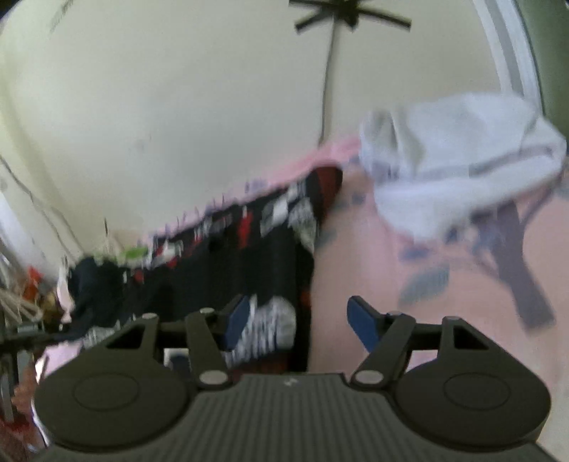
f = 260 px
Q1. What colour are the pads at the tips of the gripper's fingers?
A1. The pads at the fingertips are blue.

Q2. What distance is the spot at pixel (207, 64) from the camera at?
A2. About 39.0 centimetres.

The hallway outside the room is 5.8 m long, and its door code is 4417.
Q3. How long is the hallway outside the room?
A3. The hallway outside the room is 5.8 m long.

Q4. does the spot at pixel (86, 279) sit closer to the lens than the spot at pixel (477, 274) does
True or false?
A4. False.

Q5. Compare the spot at pixel (372, 52) with the spot at (459, 167): which one is closer to the camera?
A5. The spot at (459, 167).

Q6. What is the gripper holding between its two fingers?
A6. Nothing

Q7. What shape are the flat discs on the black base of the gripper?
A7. Round

